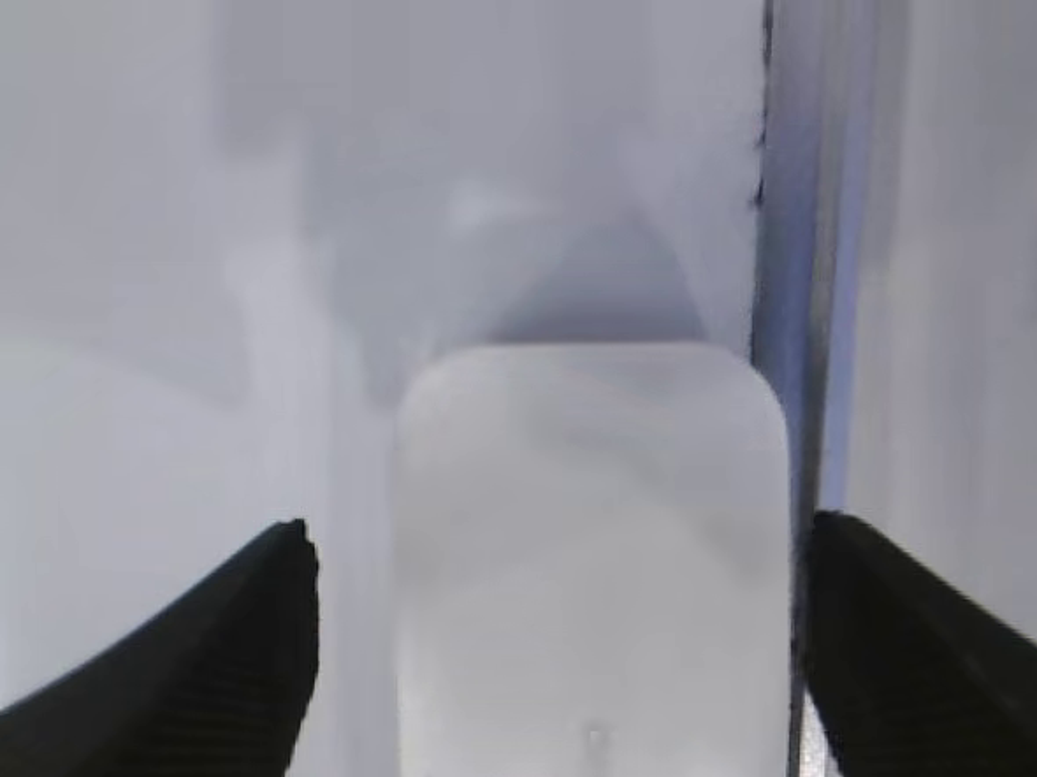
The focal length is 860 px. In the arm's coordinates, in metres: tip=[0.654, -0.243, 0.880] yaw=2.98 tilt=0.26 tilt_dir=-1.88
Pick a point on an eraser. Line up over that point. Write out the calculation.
Eraser: pixel (587, 598)
Going straight down, the gripper lands at: (551, 527)
Error right in the picture ~ 0.005 m
Error up in the picture ~ -0.012 m
Picture right, in the arm's axes = (cos(yaw), sin(yaw)) = (cos(2.98), sin(2.98)) = (-0.987, 0.161)
Picture up, in the arm's axes = (-sin(yaw), cos(yaw)) = (-0.161, -0.987)
Move = error right * picture right + error up * picture up = 0.005 * (-0.987, 0.161) + (-0.012) * (-0.161, -0.987) = (-0.003, 0.013) m
New position = tip + move = (0.654, -0.243) + (-0.003, 0.013) = (0.651, -0.230) m
Length of the move = sqrt((-0.003)**2 + 0.013**2) = 0.013 m
Lined up to begin with (within 0.02 m)? 0.013 < 0.02, so yes
